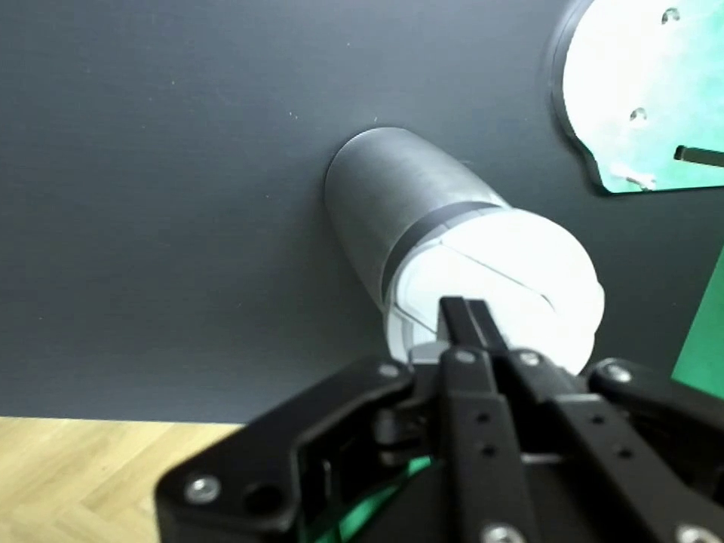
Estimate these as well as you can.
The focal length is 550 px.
Measured from the camera, the black table at pixel x=107, y=226 is 41.4 centimetres away.
The distance between the lens and the tall brushed-steel cylinder at pixel x=400, y=189 is 27.9 centimetres.
The black table at pixel x=107, y=226 lies at a distance from point x=300, y=375 of about 19.8 centimetres.
Point x=329, y=309 lies at roughly 46.8 centimetres from the camera.
